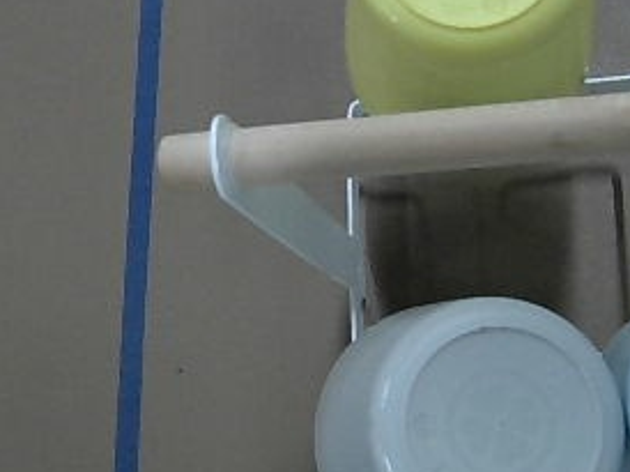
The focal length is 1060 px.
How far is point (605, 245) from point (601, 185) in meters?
0.022

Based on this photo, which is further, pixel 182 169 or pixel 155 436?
pixel 155 436

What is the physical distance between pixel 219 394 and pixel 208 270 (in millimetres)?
49

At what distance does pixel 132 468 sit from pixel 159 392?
0.031 m

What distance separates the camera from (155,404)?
41.6 centimetres

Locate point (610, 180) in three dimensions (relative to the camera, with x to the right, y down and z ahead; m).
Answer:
(0.108, -0.020, 0.389)

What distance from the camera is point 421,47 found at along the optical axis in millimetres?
253

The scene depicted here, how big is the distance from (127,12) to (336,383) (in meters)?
0.230

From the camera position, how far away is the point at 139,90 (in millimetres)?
446

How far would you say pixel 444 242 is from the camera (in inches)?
15.71

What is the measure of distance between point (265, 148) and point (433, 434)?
7.3 centimetres

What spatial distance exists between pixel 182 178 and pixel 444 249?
0.176 metres

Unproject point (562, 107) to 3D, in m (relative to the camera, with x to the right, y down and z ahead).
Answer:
(0.052, -0.027, 0.223)

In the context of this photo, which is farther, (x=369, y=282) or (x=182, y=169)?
(x=369, y=282)

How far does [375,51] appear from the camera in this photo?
26.4cm

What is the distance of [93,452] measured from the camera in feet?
1.372

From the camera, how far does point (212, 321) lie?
41.7cm

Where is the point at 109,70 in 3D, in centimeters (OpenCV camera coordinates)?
(-8.7, -7.0, 45.1)

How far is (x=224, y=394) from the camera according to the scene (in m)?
0.410

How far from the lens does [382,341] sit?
25.7cm
